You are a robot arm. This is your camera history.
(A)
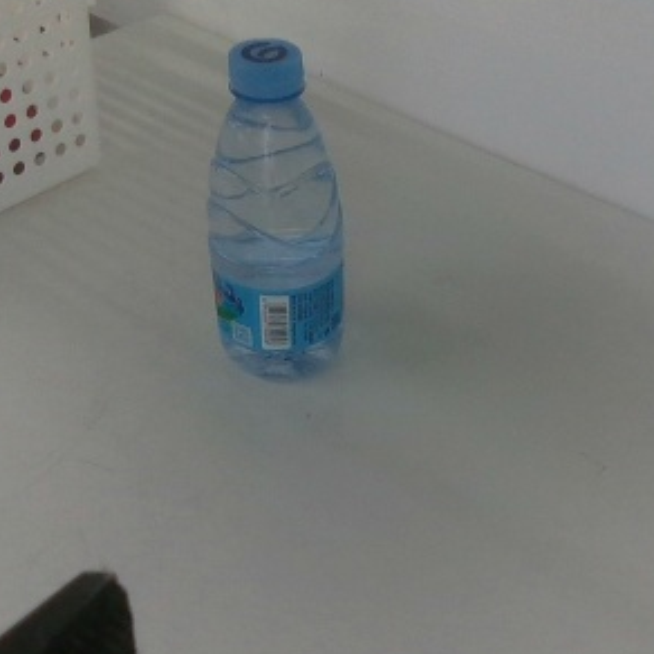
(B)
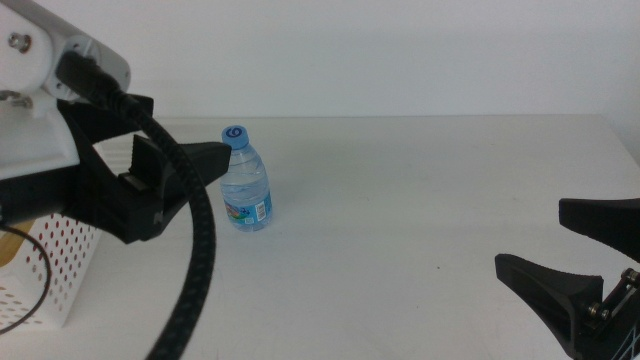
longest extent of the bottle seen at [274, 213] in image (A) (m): 0.17
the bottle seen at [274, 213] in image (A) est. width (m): 0.06
